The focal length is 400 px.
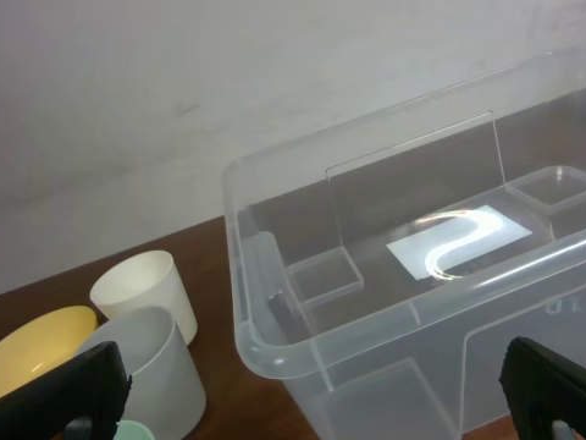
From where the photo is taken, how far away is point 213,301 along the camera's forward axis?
1.452ft

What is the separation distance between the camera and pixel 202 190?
611 mm

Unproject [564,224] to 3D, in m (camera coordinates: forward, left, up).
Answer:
(0.361, -0.261, -0.004)

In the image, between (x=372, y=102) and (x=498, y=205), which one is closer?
(x=498, y=205)

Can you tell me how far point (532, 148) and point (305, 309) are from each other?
1.031 feet

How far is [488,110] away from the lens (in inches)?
15.91

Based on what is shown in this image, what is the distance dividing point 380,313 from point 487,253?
0.251 metres

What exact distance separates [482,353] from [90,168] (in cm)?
55.6

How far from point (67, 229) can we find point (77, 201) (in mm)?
49

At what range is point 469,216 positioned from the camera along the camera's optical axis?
1.369 feet

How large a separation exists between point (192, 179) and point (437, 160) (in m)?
0.356

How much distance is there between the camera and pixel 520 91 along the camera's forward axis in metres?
0.401

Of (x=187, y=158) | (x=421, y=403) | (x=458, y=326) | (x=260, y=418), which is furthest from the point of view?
(x=187, y=158)

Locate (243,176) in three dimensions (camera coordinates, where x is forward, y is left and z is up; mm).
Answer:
(394, 48, 42)

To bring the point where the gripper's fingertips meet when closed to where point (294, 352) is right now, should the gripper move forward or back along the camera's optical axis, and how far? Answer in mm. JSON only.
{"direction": "forward", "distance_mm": 61}

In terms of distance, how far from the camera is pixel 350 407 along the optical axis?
196 mm

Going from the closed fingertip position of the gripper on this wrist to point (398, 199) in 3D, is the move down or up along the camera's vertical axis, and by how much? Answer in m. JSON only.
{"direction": "up", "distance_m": 0.056}

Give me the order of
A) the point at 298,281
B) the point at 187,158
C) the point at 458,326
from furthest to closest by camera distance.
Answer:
the point at 187,158 → the point at 298,281 → the point at 458,326

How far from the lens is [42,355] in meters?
0.414

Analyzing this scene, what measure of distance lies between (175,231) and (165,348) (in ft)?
1.271

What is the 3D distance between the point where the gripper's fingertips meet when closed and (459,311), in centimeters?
8.7

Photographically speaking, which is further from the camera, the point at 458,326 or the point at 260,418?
the point at 260,418

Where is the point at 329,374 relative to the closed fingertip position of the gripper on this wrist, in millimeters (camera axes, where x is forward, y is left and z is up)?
(78, -11, -34)

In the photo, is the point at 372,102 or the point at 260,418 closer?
the point at 260,418

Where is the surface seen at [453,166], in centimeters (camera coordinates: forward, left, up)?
(42.5, -17.7, 5.8)

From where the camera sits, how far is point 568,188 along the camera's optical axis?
0.405 meters

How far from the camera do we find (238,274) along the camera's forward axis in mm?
221
